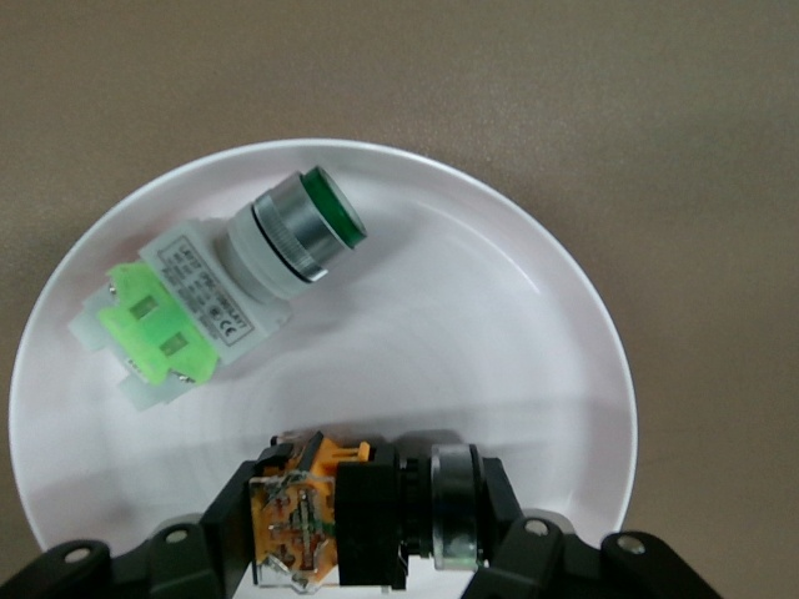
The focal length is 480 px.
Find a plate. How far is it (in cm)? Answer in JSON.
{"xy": [458, 330], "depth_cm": 15.2}
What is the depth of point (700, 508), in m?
0.169
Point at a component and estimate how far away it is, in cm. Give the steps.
Location: (179, 312)
Opposite edges: (116, 354), (342, 195)
Span in pixels = sqrt((342 - 116)^2 + (354 - 195)^2) = 276 px
True span: about 7.6 cm
Distance from the camera = focal length * true span / span in pixels = 480 * 7.6 / 276 = 13.2 cm
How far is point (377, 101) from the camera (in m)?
0.141
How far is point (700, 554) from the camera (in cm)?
17.3
